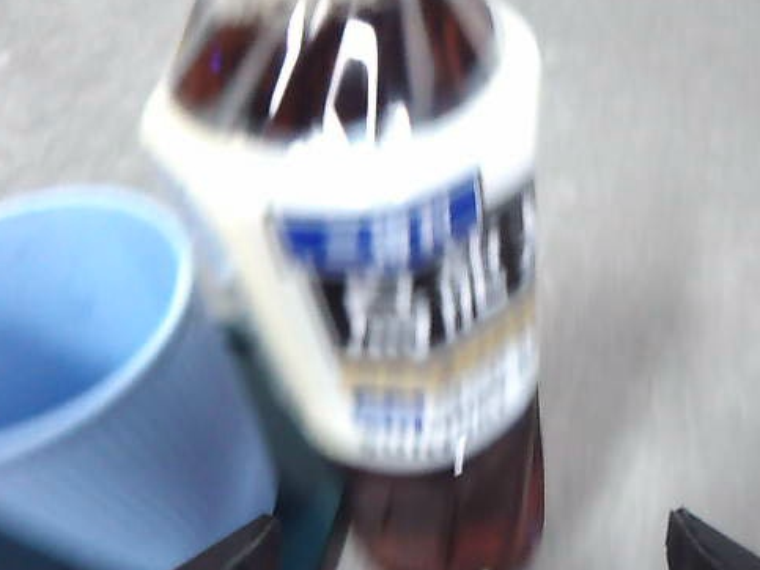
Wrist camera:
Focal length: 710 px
### The distance from the gripper fingertips to the blue cup near (74, 386) is what?
Options: 163 millimetres | 354 millimetres
163 millimetres

### how much do we translate the arm in the plane perpendicular to the gripper's axis to target the dark tea bottle near (373, 292)
Options: 16 millimetres left, then 44 millimetres up | 16 millimetres left, then 44 millimetres down
16 millimetres left, then 44 millimetres up

